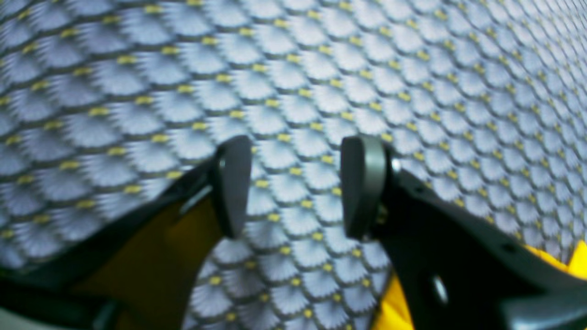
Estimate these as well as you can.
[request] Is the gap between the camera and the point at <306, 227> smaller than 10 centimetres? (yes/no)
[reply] no
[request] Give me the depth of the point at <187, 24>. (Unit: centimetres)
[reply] 17.4
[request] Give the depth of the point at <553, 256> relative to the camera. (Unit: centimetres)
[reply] 25.5
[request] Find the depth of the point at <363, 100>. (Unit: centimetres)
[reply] 20.6
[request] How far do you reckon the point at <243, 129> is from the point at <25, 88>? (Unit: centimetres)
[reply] 13.6
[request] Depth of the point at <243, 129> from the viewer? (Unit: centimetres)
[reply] 18.4
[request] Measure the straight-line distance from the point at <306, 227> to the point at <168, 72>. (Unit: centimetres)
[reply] 15.1
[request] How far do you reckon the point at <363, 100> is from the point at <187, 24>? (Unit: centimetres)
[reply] 14.3
